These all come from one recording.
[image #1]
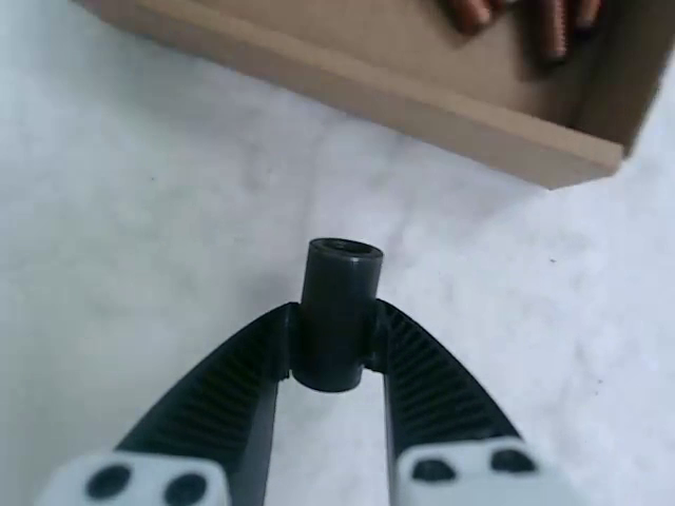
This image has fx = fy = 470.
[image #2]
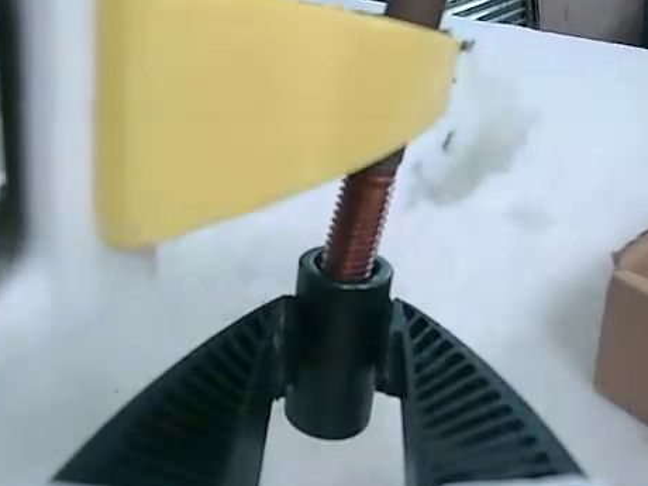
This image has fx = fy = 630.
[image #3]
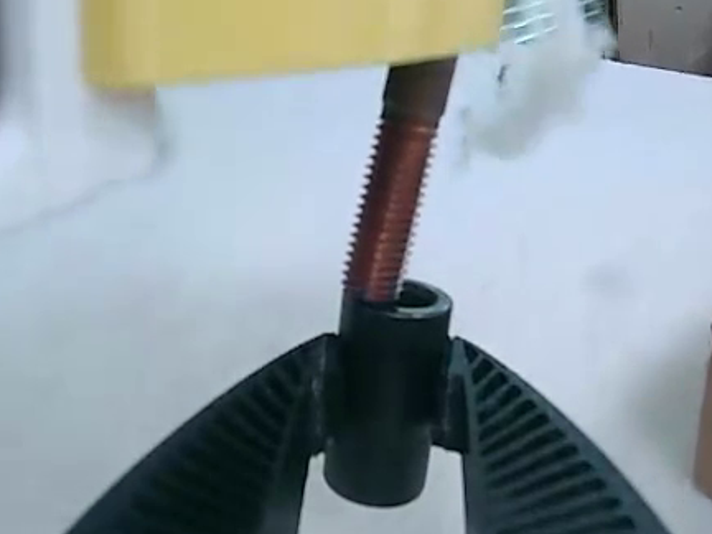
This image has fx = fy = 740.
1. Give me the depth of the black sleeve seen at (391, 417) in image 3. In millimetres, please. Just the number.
124
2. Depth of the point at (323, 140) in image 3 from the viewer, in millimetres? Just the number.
381
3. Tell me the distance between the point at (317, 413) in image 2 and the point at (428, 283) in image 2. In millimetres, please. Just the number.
108
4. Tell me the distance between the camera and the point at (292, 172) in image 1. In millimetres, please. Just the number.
156
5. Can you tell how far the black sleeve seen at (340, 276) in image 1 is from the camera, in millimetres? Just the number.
115
